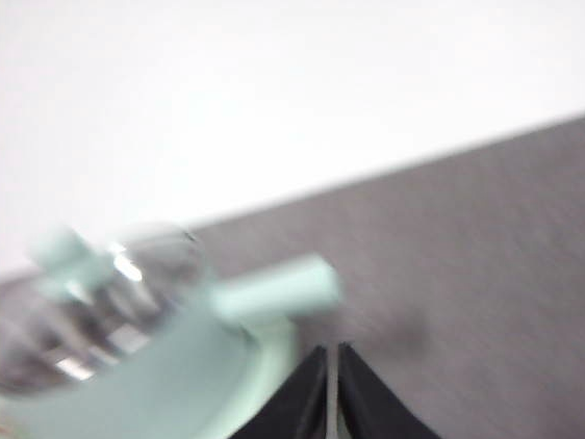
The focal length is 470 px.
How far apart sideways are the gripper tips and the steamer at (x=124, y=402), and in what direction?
left: 11.9 cm

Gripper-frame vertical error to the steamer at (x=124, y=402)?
down: 11.0 cm

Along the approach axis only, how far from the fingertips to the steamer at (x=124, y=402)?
11.8 cm

